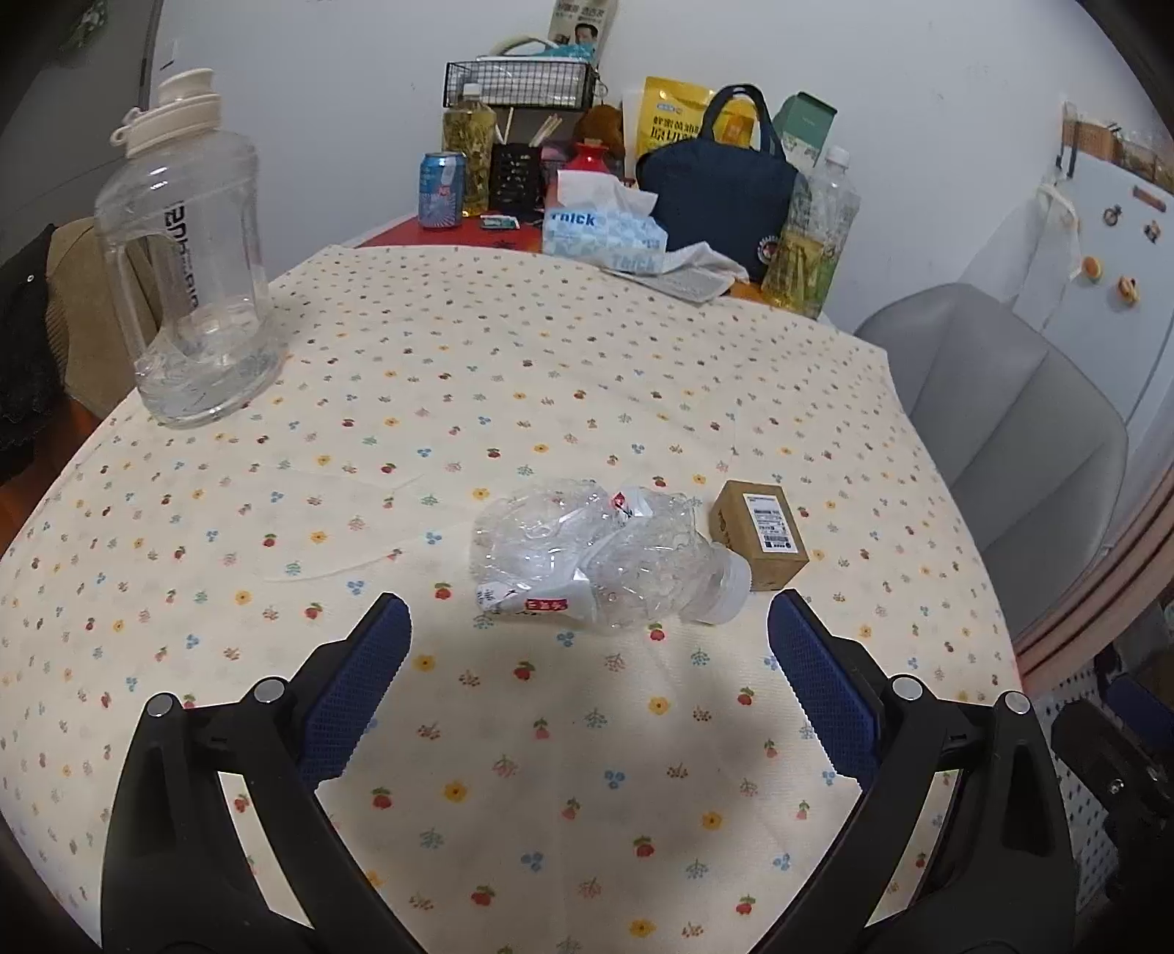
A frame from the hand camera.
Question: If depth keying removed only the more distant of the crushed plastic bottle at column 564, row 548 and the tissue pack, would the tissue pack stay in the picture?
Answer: no

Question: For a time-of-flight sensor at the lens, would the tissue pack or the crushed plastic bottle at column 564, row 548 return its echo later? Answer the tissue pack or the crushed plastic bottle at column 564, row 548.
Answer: the tissue pack

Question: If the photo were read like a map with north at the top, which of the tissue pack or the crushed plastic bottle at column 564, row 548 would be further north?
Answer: the tissue pack

